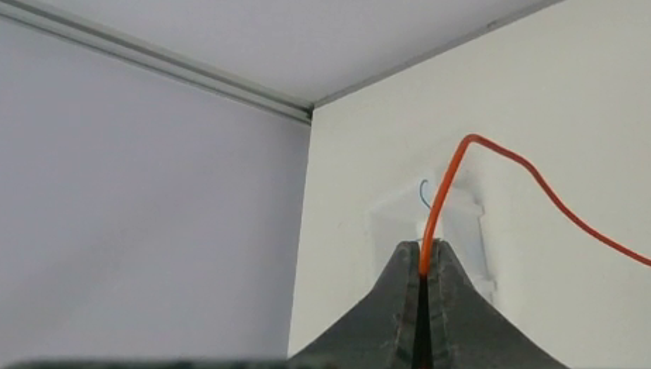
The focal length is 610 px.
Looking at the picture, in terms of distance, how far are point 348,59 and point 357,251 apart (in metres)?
0.277

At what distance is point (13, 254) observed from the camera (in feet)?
2.641

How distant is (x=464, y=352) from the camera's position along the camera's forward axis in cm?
7.7

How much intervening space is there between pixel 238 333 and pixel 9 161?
15.11 inches

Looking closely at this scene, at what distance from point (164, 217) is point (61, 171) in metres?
0.144

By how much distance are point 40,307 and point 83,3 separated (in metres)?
0.387

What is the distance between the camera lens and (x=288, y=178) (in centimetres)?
105.0

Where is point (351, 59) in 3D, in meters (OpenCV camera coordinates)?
(0.036, -0.183, 0.886)

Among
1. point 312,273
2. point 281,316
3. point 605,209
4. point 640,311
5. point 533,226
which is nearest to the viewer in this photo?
point 640,311

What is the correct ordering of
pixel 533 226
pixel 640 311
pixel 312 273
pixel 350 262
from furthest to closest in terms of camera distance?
1. pixel 312 273
2. pixel 350 262
3. pixel 533 226
4. pixel 640 311

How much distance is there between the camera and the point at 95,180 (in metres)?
0.873

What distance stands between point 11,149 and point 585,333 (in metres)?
0.710

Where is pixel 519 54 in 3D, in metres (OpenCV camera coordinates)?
(0.223, -0.153, 0.682)

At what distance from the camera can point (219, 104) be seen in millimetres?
998

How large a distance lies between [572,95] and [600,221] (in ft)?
0.470

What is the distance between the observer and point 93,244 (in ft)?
2.813

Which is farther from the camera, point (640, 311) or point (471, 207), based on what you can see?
point (471, 207)

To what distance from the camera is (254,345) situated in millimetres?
962

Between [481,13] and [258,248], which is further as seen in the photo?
[258,248]

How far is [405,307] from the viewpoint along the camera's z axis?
9.8 centimetres

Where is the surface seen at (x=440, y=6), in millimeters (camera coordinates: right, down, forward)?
(139, -220, 731)

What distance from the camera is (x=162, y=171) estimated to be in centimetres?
92.7
